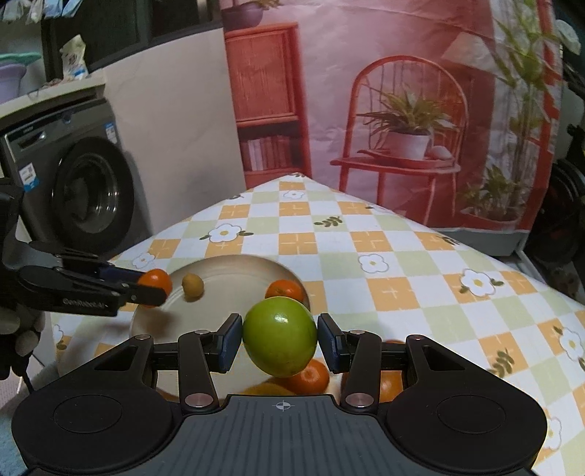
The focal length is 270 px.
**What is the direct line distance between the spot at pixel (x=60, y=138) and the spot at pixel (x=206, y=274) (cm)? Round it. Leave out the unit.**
90

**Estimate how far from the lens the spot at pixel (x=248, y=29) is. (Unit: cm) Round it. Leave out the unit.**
56

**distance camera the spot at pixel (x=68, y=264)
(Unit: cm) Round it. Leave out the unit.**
20

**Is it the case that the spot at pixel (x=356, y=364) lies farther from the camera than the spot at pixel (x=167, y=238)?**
No

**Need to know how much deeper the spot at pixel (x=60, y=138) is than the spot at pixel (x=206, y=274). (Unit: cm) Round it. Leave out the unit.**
33

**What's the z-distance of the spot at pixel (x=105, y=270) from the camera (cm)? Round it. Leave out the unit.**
24

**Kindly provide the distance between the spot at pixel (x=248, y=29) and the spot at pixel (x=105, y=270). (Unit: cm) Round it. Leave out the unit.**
72

